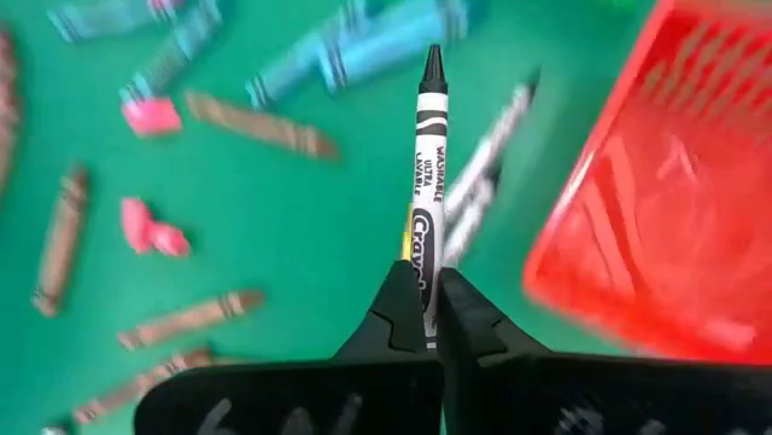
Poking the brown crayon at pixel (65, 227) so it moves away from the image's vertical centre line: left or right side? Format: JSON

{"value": "right"}

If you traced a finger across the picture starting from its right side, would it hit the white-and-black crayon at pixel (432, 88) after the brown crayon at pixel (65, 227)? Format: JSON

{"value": "no"}

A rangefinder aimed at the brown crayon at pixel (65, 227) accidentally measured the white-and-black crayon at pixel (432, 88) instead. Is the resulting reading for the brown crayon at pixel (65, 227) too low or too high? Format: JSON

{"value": "too low"}

